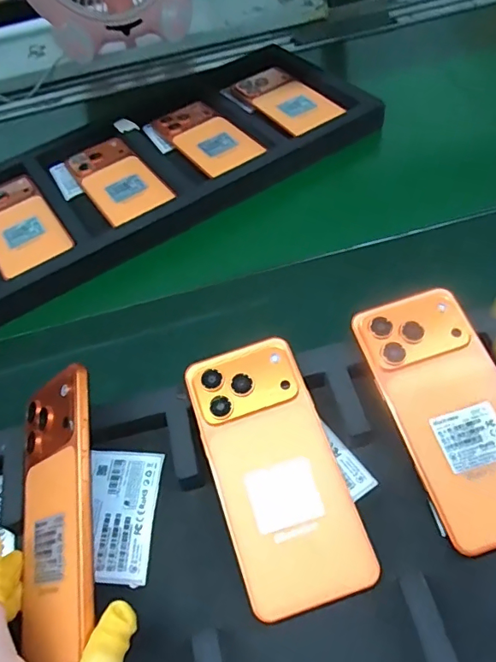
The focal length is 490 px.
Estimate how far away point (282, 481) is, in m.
0.30
